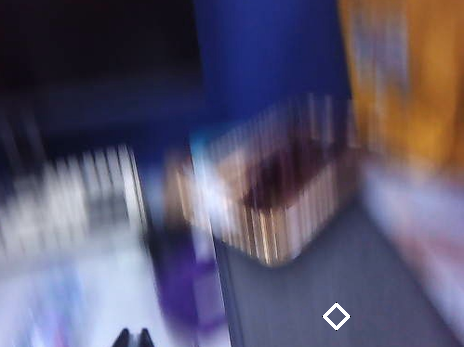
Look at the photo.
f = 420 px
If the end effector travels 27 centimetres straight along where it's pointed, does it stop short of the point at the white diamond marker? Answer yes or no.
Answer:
no
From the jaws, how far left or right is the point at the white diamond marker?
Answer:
right 13.6 centimetres
